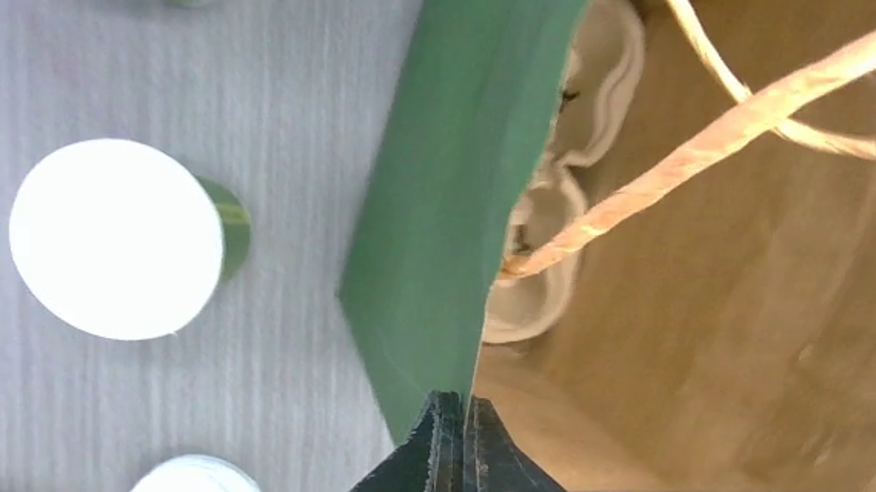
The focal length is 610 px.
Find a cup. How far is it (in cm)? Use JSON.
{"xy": [125, 240], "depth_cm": 26.6}
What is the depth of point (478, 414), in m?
0.13
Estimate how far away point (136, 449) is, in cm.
40.5
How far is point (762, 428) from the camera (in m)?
0.21
